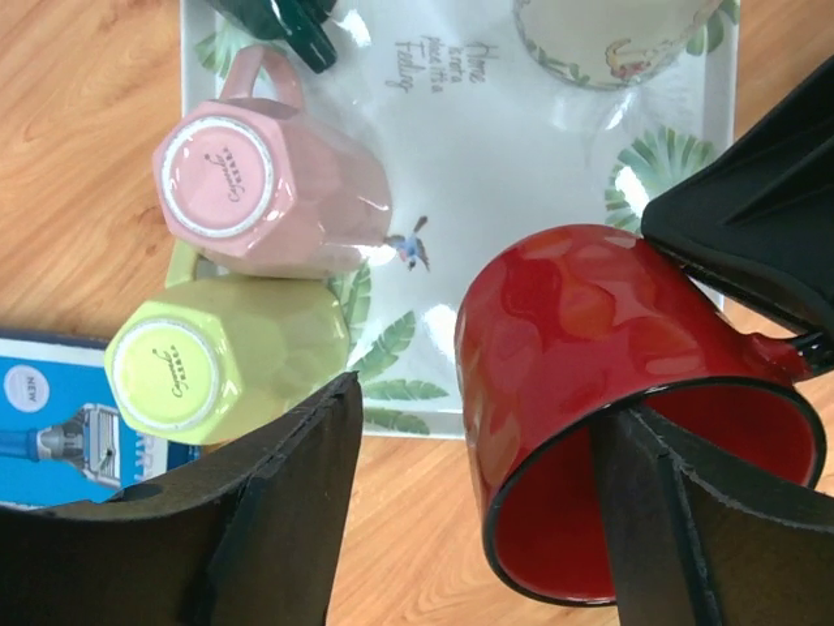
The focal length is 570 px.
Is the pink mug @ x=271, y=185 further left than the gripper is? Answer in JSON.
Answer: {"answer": true}
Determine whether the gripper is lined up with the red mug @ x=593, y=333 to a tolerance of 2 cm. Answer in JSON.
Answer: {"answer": false}
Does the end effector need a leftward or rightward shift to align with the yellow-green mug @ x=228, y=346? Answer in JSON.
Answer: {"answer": "left"}
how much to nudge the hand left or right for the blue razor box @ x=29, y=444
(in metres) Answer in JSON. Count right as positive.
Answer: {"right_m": -0.269}
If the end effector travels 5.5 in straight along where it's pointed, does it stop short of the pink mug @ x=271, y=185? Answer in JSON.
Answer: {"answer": false}
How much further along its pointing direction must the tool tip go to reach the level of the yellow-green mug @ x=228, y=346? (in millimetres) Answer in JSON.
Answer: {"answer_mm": 55}
